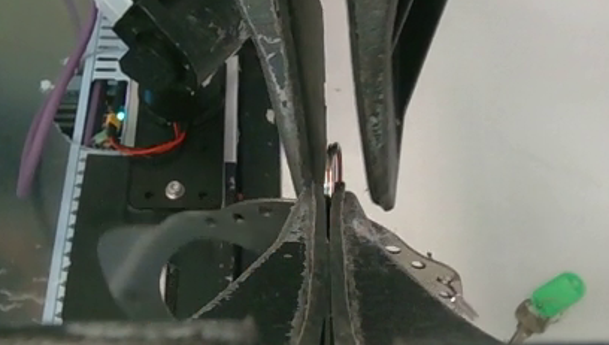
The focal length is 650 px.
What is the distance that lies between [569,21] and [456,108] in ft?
0.566

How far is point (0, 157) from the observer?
0.504m

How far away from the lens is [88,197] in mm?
494

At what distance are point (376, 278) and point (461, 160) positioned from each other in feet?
1.536

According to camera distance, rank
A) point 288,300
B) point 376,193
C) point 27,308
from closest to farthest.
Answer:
point 288,300 → point 376,193 → point 27,308

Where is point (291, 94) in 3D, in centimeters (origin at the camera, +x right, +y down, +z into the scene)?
(-0.3, -1.8, 14.9)

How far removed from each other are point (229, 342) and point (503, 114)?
569 mm

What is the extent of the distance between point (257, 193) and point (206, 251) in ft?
0.204

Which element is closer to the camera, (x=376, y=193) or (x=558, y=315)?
(x=376, y=193)

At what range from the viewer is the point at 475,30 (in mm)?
610

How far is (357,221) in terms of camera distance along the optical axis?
0.120 m

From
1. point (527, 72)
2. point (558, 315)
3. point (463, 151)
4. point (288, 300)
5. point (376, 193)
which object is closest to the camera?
point (288, 300)

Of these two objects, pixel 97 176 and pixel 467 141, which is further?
pixel 467 141

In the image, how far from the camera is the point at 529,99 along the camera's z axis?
0.579 meters

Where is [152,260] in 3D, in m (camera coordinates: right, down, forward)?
(-0.109, 0.063, 0.478)

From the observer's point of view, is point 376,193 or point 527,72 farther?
point 527,72

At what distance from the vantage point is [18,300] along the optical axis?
1.500 ft

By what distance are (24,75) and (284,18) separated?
0.456 metres

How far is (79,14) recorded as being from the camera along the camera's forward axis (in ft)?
1.872

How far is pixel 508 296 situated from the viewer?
494 millimetres

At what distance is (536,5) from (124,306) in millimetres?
478

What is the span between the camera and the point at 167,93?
18.44 inches

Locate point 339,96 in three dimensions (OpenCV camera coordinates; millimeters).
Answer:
(31, -66, 556)
